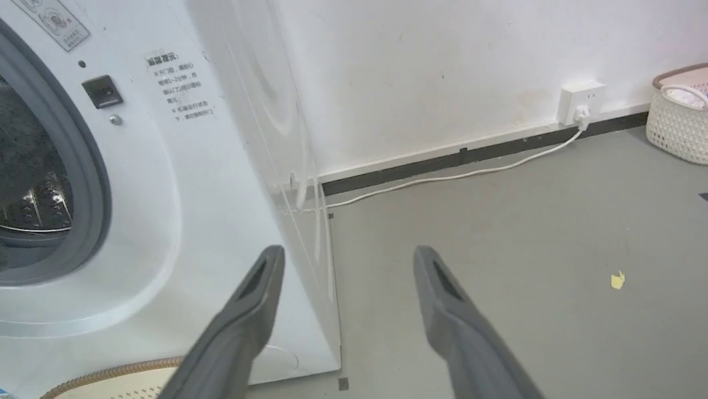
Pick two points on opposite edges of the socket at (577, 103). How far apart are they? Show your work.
Physical span ≈ 10.3 cm
Opposite edges: (559, 103), (602, 103)
Apparent span = 602 - 559 = 43 px
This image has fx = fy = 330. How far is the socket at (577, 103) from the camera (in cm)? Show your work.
Distance from the camera = focal length × physical span / apparent span = 330 × 10.3 / 43 = 79.0 cm
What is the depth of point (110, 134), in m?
0.270
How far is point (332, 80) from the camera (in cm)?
74.8
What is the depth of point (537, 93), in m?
0.794
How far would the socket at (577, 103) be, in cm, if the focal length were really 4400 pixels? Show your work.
Distance from the camera = focal length × physical span / apparent span = 4400 × 10.3 / 43 = 1054.0 cm
